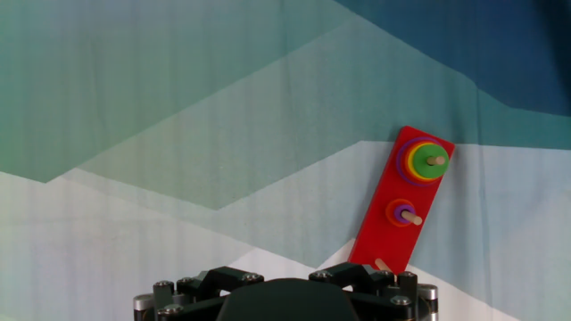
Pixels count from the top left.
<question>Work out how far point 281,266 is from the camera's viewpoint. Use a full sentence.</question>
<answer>Measured from the camera, point 281,266 is 0.447 m away.</answer>
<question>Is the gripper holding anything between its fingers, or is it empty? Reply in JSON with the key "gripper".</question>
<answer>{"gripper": "empty"}</answer>
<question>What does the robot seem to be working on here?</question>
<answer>It seems to be moving colourful rings between pegs, as in a Tower of Hanoi puzzle.</answer>
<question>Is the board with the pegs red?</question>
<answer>Yes, the board with the pegs is red.</answer>
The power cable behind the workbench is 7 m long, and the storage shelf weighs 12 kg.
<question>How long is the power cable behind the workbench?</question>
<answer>The power cable behind the workbench is 7 m long.</answer>
